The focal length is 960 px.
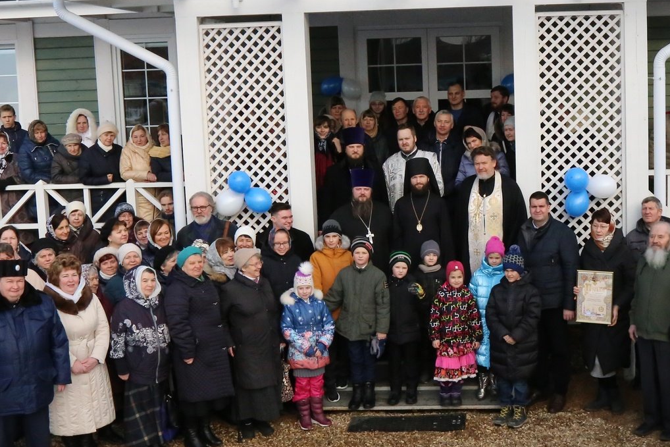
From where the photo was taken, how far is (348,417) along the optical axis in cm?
828

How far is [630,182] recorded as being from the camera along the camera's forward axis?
8545mm

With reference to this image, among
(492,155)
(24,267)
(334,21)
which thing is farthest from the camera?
(334,21)

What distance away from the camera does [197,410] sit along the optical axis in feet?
25.5

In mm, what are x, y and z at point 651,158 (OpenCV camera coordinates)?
(3179, -645, 9320)

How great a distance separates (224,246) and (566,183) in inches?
121

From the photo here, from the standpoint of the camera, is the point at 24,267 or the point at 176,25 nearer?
the point at 24,267

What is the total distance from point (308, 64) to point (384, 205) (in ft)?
5.00

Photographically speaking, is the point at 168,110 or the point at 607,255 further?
the point at 168,110

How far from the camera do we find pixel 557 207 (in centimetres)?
872

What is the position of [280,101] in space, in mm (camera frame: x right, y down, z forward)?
(-500, -1151, 9043)

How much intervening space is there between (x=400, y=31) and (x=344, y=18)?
801mm

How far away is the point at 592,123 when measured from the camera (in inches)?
338

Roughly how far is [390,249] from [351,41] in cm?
402

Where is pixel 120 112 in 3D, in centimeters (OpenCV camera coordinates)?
(-268, -141, 1243)

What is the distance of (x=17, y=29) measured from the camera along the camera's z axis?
12495 mm

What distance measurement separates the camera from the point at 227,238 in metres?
8.23

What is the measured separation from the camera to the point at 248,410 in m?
7.92

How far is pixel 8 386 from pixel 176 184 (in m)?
2.98

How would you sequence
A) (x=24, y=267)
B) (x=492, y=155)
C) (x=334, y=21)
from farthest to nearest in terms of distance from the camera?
1. (x=334, y=21)
2. (x=492, y=155)
3. (x=24, y=267)

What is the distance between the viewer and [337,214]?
28.5ft

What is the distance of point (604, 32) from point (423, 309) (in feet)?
9.91

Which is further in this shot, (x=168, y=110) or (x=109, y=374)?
(x=168, y=110)
